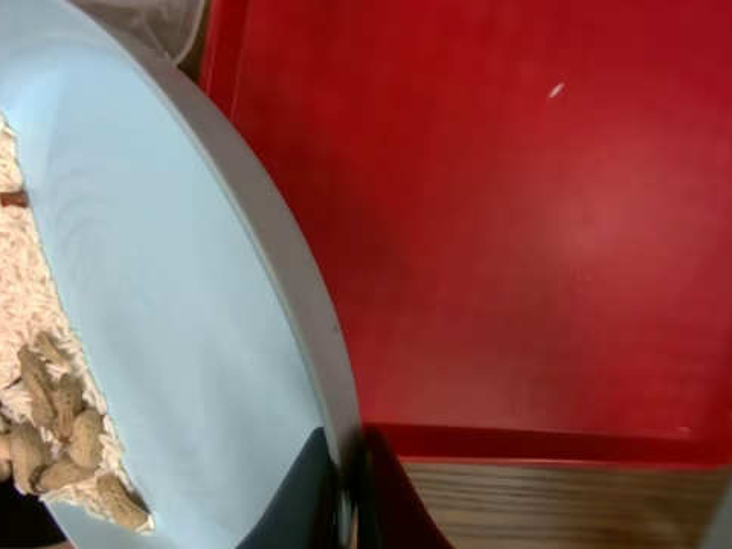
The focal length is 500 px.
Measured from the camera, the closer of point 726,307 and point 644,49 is point 644,49.
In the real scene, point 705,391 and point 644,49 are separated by 0.234 metres, point to point.
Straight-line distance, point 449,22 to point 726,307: 0.258 metres.
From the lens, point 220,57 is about 0.190 metres away.
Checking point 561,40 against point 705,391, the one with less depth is point 561,40.
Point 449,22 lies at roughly 0.215 metres from the camera.
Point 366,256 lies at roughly 0.240 metres from the camera.
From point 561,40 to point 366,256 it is 0.136 metres.
